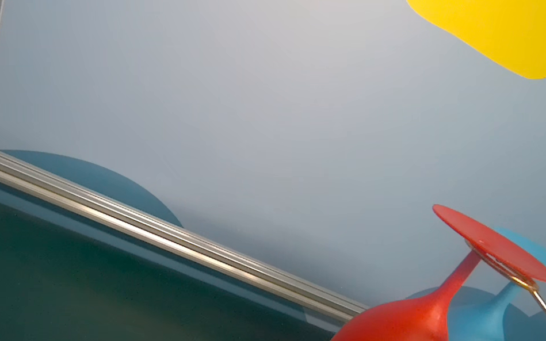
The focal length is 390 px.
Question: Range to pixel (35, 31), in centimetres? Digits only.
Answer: 45.6

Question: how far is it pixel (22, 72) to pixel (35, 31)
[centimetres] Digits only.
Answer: 5.7

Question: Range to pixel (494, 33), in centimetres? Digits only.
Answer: 58.4

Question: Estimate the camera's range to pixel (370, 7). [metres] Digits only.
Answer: 0.538

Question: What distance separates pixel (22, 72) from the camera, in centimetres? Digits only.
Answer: 47.2

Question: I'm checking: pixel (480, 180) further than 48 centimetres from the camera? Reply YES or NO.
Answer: YES.

